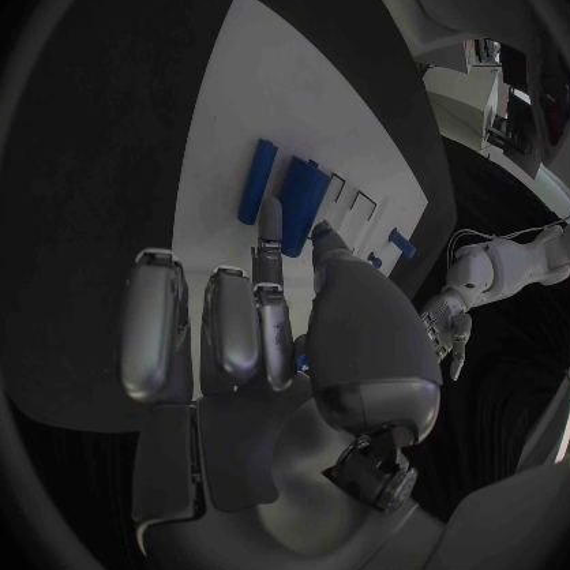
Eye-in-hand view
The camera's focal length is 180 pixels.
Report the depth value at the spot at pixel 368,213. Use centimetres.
18.5 centimetres
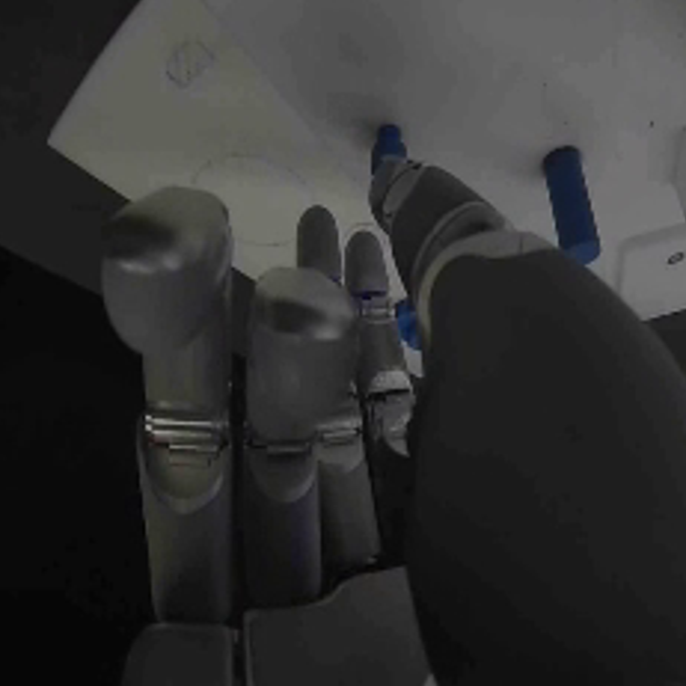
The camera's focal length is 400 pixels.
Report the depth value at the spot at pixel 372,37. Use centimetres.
10.6 centimetres
